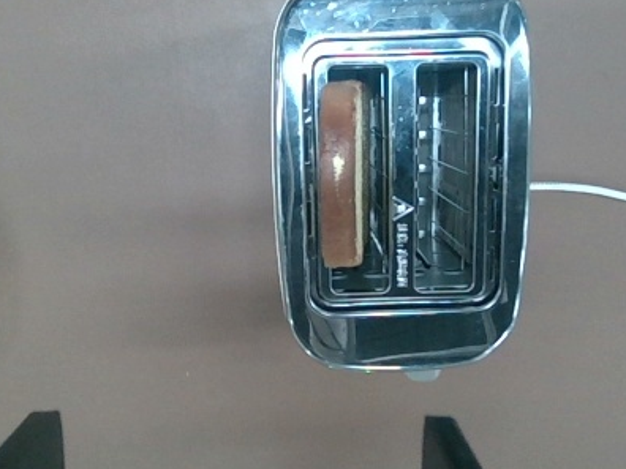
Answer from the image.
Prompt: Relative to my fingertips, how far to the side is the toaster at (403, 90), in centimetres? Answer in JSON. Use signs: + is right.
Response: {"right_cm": 7.9}

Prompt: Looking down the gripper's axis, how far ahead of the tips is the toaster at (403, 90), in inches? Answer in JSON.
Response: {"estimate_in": 8.1}

